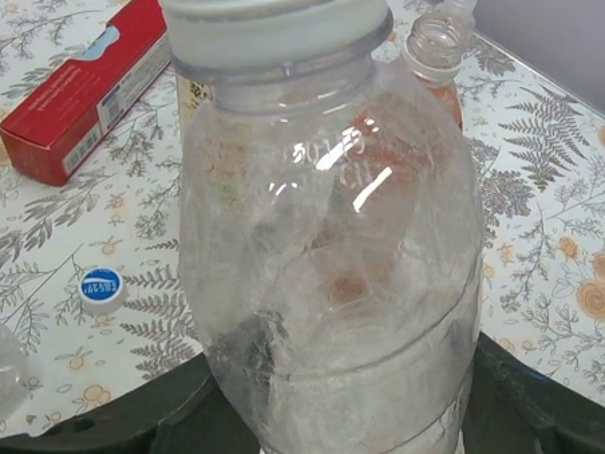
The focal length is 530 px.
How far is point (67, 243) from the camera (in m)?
0.38
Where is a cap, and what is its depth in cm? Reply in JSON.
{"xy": [248, 6], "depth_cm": 5.9}
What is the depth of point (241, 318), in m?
0.08
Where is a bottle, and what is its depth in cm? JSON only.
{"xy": [331, 263], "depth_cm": 7.3}
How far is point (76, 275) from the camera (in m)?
0.37
